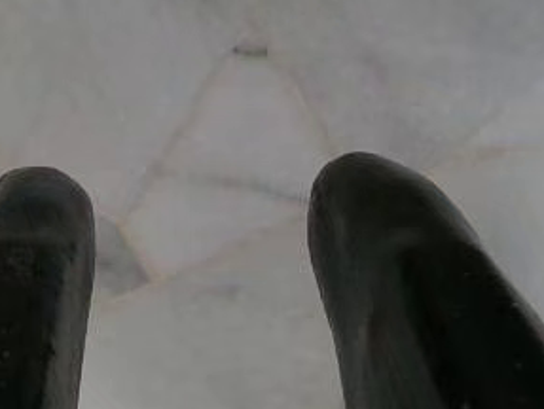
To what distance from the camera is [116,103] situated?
0.707 m

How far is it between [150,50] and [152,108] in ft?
0.188

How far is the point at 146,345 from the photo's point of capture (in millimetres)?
681

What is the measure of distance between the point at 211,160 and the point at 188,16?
0.461 feet

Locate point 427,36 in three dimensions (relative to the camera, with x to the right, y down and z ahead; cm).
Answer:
(13.8, -15.2, 72.0)

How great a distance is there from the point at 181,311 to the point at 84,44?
26.8 cm

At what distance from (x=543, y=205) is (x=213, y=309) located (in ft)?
0.974

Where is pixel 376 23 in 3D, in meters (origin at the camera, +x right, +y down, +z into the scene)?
(0.093, -0.166, 0.720)

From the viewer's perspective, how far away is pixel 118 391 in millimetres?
676

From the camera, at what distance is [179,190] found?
697 mm

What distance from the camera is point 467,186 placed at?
0.703m

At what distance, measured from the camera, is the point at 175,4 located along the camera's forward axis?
0.720 metres

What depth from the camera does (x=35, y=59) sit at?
0.713m

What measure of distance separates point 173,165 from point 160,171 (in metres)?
0.013

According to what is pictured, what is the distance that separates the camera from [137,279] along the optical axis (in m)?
0.687

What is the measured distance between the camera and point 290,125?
70.5cm

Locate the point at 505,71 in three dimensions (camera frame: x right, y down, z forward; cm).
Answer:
(20.3, -12.0, 71.8)

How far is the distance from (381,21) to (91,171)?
0.299m
